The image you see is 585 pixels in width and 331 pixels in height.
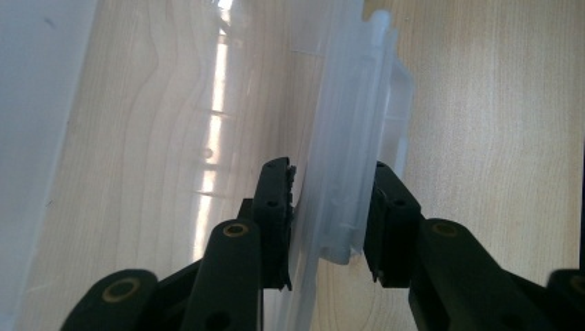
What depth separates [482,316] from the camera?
0.047m

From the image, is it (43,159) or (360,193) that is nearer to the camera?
(360,193)

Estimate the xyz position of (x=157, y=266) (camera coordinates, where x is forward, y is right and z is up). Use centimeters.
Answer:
(16.2, -7.3, -5.6)

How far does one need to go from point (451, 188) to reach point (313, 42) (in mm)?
114

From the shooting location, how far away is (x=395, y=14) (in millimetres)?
173

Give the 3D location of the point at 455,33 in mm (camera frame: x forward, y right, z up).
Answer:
(173, 96, 76)

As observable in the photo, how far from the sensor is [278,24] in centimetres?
17.1

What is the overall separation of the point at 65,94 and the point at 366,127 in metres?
0.176

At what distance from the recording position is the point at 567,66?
0.173 m

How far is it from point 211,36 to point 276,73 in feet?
0.141

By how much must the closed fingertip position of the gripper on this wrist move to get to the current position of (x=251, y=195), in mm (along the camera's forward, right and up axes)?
(53, -32, -10)

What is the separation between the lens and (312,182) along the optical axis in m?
0.077

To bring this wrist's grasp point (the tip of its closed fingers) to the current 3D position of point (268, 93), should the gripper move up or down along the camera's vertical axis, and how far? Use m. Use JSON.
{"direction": "up", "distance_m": 0.047}

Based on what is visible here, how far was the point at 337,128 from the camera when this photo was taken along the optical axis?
0.073 meters

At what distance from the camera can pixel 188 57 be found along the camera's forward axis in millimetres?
169

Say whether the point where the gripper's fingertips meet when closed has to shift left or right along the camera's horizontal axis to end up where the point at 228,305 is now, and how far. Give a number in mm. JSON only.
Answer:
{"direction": "left", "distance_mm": 21}

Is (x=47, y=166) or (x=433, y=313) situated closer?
(x=433, y=313)

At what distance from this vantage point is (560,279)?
5.8cm

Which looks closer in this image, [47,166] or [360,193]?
[360,193]

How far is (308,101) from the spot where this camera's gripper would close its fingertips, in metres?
0.071

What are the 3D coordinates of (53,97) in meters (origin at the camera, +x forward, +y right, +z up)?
(0.167, -0.134, 0.038)

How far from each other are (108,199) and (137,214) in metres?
0.018

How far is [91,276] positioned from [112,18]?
0.145 meters

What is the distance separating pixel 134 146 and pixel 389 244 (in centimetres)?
14.7

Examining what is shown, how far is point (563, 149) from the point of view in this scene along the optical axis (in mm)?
170
